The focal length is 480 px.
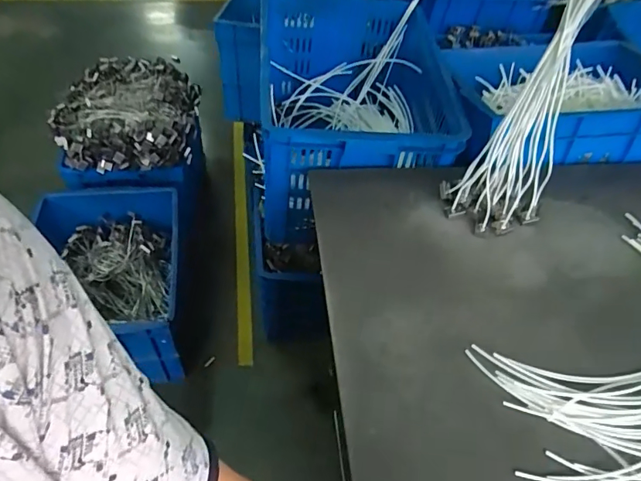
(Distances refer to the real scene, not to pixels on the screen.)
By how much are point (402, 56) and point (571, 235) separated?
0.67 metres

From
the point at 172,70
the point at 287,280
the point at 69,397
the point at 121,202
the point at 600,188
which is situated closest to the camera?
the point at 69,397

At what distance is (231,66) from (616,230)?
112.6 cm

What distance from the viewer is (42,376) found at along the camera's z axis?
0.703ft

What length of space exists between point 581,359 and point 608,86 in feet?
2.23

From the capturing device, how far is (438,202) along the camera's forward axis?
89.0cm

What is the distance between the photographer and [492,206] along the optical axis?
826 millimetres

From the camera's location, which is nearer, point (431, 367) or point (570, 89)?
point (431, 367)

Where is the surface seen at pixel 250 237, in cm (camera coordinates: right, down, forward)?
(-23.0, -0.4, 160.3)

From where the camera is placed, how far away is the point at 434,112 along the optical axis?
1.24 metres

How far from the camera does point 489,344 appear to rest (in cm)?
67.9

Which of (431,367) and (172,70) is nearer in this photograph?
(431,367)

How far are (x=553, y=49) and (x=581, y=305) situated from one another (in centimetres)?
37.3

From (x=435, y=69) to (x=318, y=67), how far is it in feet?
1.22

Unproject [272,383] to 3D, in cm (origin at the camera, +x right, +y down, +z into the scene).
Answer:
(-15.4, 46.6, 151.5)

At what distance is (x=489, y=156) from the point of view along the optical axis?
77.9cm

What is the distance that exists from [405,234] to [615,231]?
368 millimetres

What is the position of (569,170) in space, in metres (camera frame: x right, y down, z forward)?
(0.502, -0.138, 0.960)

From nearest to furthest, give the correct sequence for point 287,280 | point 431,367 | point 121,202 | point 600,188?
point 431,367, point 600,188, point 287,280, point 121,202

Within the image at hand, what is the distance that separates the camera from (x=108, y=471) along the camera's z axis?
247 mm

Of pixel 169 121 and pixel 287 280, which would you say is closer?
pixel 287 280

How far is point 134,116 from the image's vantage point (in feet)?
4.97

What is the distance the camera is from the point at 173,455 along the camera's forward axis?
28.0 cm
